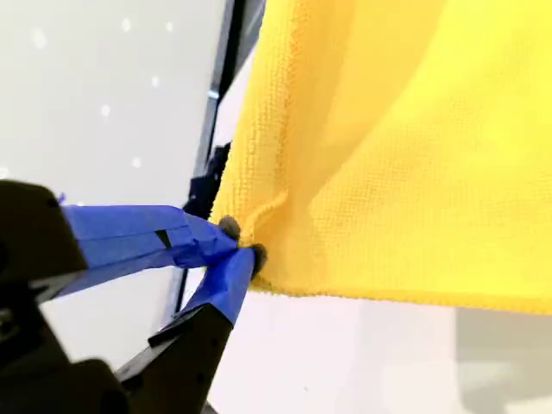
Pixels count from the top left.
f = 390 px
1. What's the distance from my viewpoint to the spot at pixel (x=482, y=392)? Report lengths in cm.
20.4 centimeters
